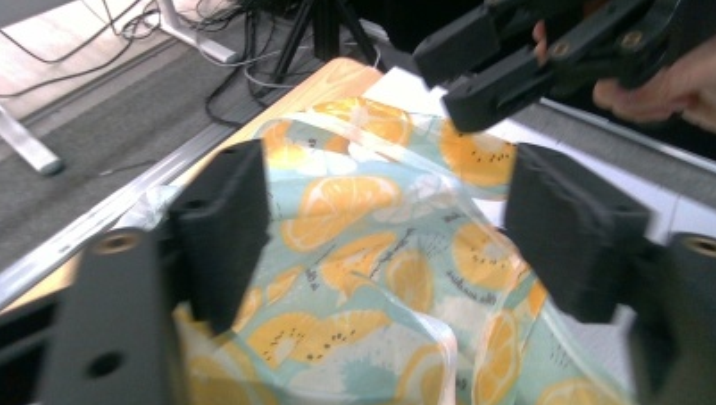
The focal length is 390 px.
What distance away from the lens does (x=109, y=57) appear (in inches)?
61.35

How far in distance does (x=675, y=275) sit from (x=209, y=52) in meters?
1.803

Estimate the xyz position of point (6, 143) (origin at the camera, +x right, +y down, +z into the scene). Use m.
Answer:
(-1.157, -0.194, 1.271)

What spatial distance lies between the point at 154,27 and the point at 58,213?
0.999 m

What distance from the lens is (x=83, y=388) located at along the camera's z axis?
0.156 feet

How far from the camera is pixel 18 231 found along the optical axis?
3.575 feet

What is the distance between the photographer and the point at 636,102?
0.189 meters

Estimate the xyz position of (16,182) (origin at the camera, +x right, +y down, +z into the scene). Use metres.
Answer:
(-1.045, -0.060, 1.182)

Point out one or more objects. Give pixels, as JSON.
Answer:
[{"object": "cloth", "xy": [377, 259]}]

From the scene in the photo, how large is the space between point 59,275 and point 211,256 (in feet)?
1.343

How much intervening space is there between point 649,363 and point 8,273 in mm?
1362

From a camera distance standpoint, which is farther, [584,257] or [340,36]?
[340,36]

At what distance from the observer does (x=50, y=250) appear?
41.63 inches

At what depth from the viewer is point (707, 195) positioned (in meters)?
1.305

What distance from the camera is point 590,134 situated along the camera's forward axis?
1.450 meters

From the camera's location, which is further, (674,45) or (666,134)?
(666,134)

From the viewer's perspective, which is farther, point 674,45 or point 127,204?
point 127,204

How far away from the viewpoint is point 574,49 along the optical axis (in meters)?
0.151
